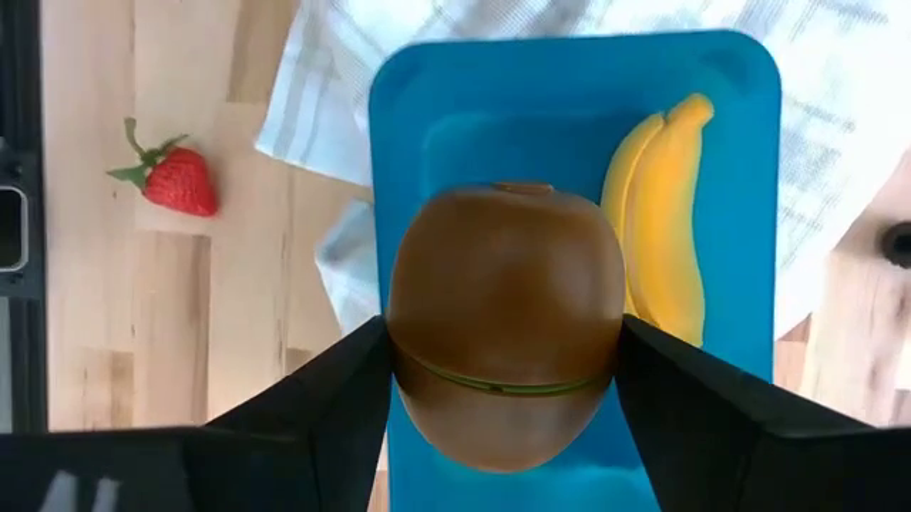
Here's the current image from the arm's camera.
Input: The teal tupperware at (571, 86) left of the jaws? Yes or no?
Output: no
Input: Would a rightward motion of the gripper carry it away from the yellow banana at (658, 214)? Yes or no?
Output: no
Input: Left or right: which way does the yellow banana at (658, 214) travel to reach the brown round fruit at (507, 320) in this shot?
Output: left
